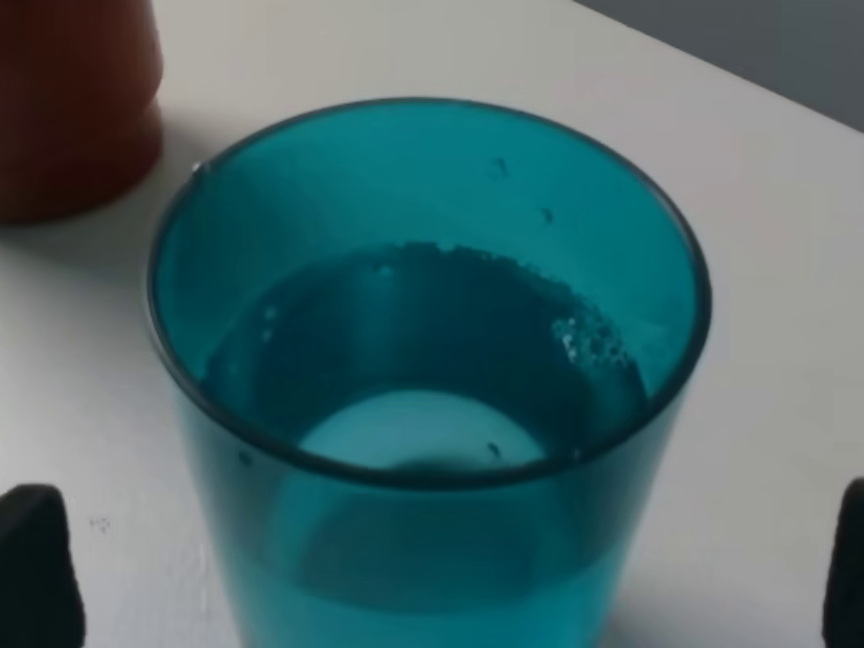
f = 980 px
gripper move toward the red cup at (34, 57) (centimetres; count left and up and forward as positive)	9.3, 2.7, 14.7
